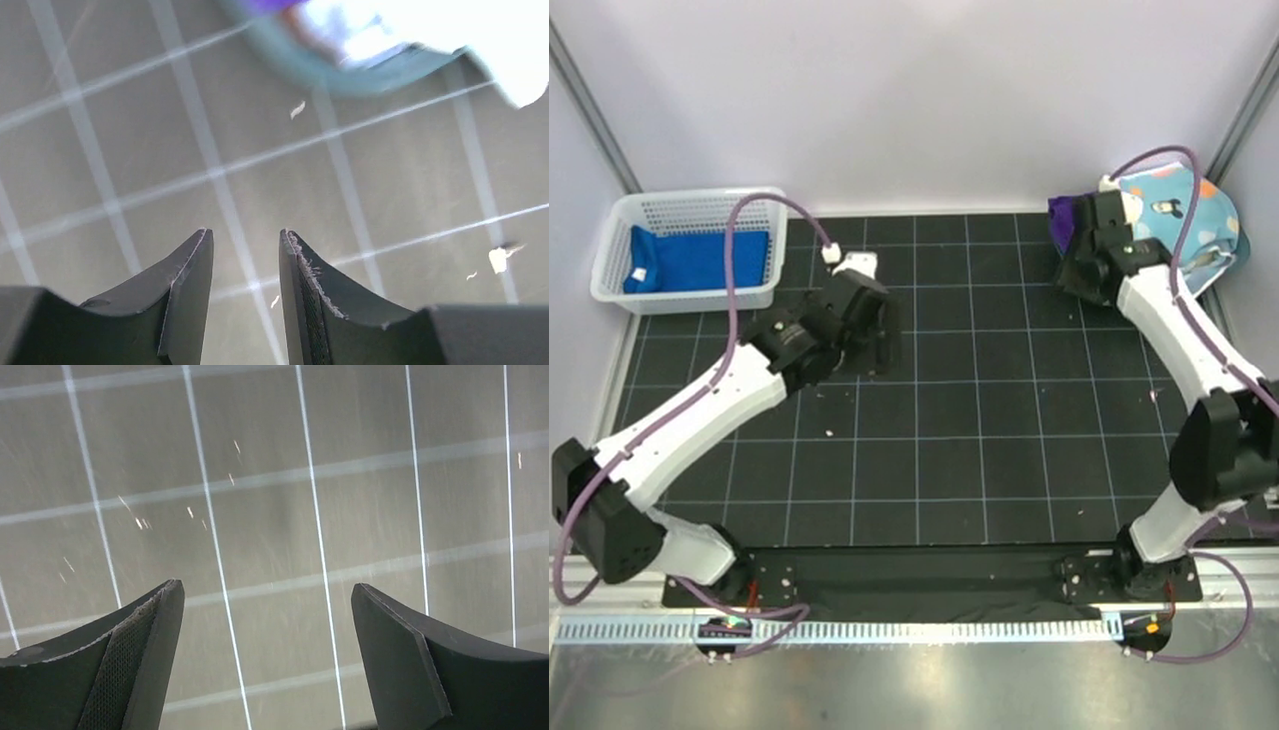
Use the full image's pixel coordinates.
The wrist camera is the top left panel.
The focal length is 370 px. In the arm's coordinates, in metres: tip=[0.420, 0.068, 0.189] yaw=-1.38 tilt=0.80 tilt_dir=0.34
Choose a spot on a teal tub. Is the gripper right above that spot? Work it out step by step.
Teal tub: pixel (362, 77)
Spot straight below the gripper: (276, 200)
Error right in the picture ~ 0.058 m
Error up in the picture ~ 0.086 m
Picture right, in the arm's axes = (cos(yaw), sin(yaw)) = (cos(-1.38), sin(-1.38)) = (0.190, -0.982)
Picture up, in the arm's axes = (-sin(yaw), cos(yaw)) = (0.982, 0.190)
Move = error right * picture right + error up * picture up = 0.058 * (0.190, -0.982) + 0.086 * (0.982, 0.190) = (0.095, -0.041) m
Goal = tip + move = (0.420, 0.068) + (0.095, -0.041) = (0.515, 0.027) m
Length of the move = sqrt(0.095**2 + (-0.041)**2) = 0.103 m
Lined up (within 0.02 m)? 0.103 >= 0.02, so no
